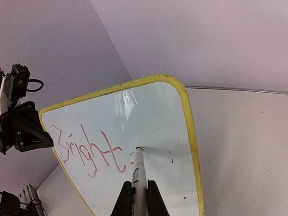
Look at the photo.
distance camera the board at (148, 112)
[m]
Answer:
About 0.135 meters.
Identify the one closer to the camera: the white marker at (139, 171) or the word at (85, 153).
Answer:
Should be the white marker.
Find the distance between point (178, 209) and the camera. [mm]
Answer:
165 millimeters, roughly.
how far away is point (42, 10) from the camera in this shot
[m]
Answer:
I'd estimate 0.462 meters.
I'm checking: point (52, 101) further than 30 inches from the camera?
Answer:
No.
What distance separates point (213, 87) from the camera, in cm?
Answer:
56.6 centimeters or so.
